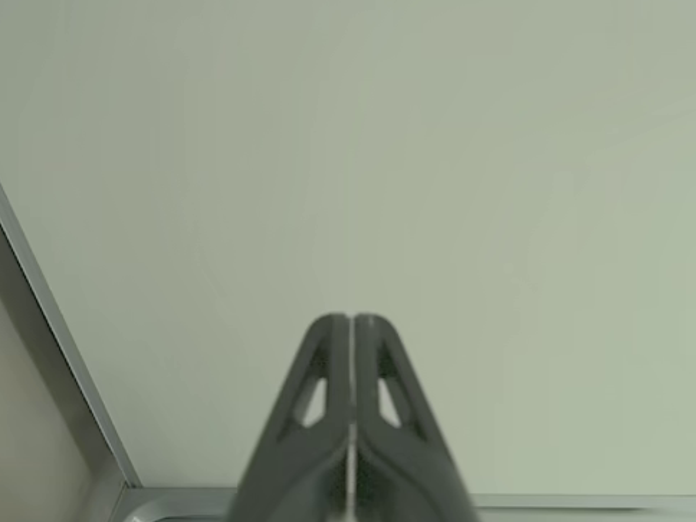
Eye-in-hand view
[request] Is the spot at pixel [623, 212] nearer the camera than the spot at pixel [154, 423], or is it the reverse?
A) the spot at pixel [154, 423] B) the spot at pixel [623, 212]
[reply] B
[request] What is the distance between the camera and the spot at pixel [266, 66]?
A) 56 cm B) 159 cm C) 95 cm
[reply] A
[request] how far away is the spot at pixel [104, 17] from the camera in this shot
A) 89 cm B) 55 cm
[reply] B
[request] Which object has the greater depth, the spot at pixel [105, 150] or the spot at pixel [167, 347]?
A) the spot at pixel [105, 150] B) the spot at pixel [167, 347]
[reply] B
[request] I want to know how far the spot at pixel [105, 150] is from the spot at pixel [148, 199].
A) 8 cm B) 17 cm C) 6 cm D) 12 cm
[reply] C
